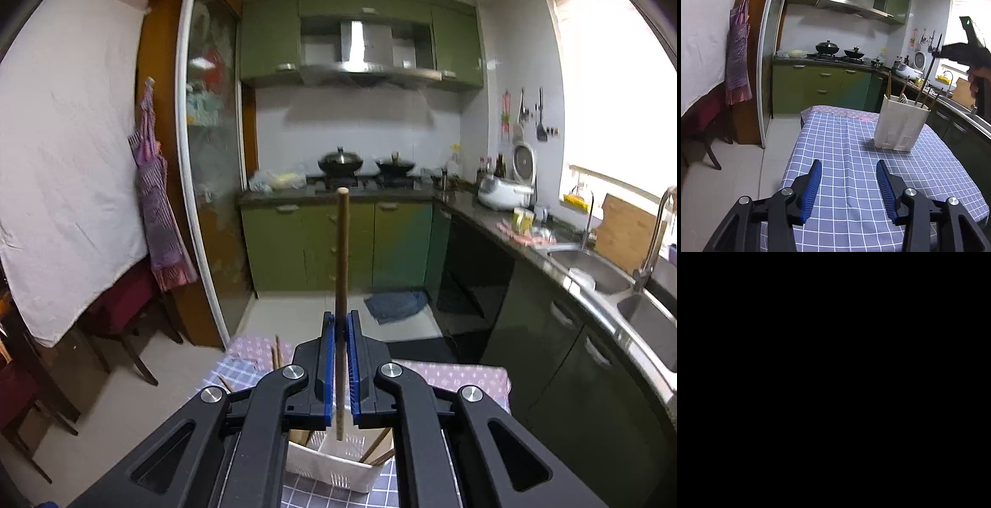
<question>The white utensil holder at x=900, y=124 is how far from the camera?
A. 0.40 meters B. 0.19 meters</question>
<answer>A. 0.40 meters</answer>
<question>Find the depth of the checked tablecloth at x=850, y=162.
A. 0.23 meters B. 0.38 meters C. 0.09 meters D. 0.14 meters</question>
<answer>B. 0.38 meters</answer>
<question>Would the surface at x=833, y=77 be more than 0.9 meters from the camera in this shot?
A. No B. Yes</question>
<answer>B. Yes</answer>
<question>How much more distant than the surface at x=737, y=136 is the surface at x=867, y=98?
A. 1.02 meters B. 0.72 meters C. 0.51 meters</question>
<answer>B. 0.72 meters</answer>
